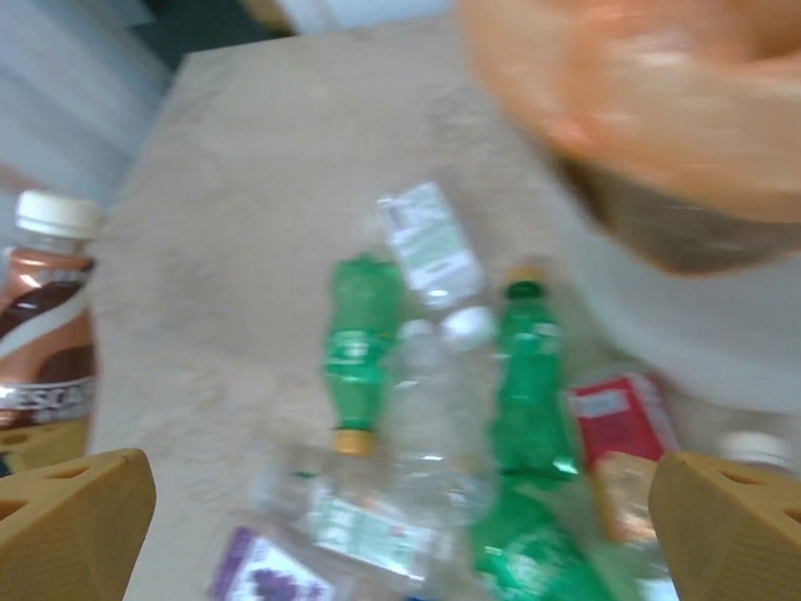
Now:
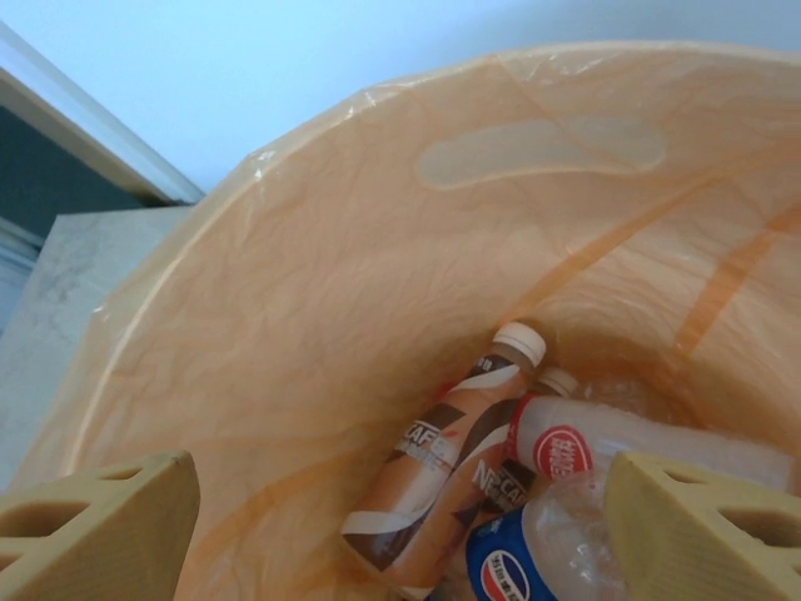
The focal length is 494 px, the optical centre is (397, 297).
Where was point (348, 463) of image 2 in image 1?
hidden
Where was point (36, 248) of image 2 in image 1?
[166, 83]
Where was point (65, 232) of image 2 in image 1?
[198, 65]
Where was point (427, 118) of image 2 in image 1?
out of view
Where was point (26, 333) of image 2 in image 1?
[161, 150]
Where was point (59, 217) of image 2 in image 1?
[191, 54]
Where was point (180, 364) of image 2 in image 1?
out of view
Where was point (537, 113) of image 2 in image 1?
out of view
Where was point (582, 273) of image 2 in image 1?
out of view
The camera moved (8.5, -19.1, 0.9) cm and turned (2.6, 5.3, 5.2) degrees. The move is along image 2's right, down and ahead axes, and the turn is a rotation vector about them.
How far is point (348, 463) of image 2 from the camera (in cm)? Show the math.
Same point in image 1: hidden, so can't triangulate
Depth by eye: about 28.7 cm
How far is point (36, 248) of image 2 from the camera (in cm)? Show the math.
Same point in image 1: (166, 83)
Lens distortion: small
Corrected for the turn = (166, 83) rotated by (-2.6, -5.3, -5.2) degrees = (94, 123)
Disparity in y = 123 - 248 = -125 px
Pixels from centre = 123 - 297 = -174 px
Depth = (focal length * move down - pixels from centre * move ahead) / disparity = (494 * (-19.1) - (-174) * 0.9) / (-125) = (-9435.4 - (-156.6)) / (-125) = -9278.8 / (-125) = 74.2 cm
